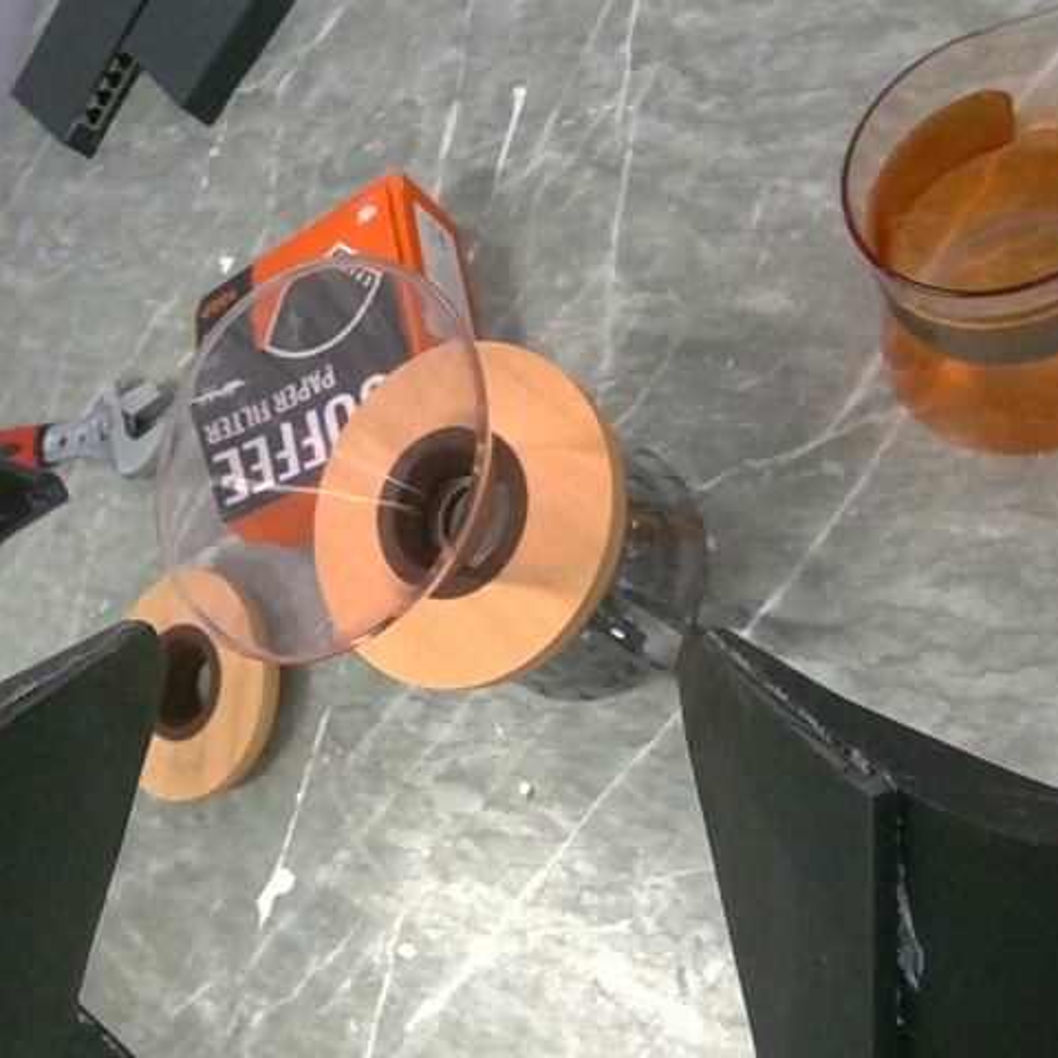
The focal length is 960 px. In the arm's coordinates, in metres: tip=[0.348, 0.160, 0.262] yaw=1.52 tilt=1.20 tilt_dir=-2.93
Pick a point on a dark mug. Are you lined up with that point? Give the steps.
Dark mug: pixel (651, 565)
Going straight down, the gripper lands at: (819, 716)
Error right in the picture ≈ -0.045 m
Error up in the picture ≈ 0.054 m
Picture right, in the arm's axes = (cos(yaw), sin(yaw)) = (cos(1.52), sin(1.52)) = (0.051, 0.999)
Picture up, in the arm's axes = (-sin(yaw), cos(yaw)) = (-0.999, 0.051)
Move = error right × picture right + error up × picture up = -0.045 × (0.051, 0.999) + 0.054 × (-0.999, 0.051) = (-0.056, -0.042) m
New position = tip + move = (0.348, 0.160) + (-0.056, -0.042) = (0.292, 0.118) m
Length of the move = √((-0.056)² + (-0.042)²) = 0.070 m
Lined up (within 0.02 m)? 0.070 ≥ 0.02, so no
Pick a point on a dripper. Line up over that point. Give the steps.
Dripper: pixel (508, 554)
Going straight down, the gripper lands at: (819, 716)
Error right in the picture ≈ -0.068 m
Error up in the picture ≈ 0.049 m
Picture right, in the arm's axes = (cos(yaw), sin(yaw)) = (cos(1.52), sin(1.52)) = (0.051, 0.999)
Picture up, in the arm's axes = (-sin(yaw), cos(yaw)) = (-0.999, 0.051)
Move = error right × picture right + error up × picture up = -0.068 × (0.051, 0.999) + 0.049 × (-0.999, 0.051) = (-0.052, -0.065) m
New position = tip + move = (0.348, 0.160) + (-0.052, -0.065) = (0.296, 0.095) m
Length of the move = √((-0.052)² + (-0.065)²) = 0.083 m
Already lined up (within 0.02 m)? 0.083 ≥ 0.02, so no
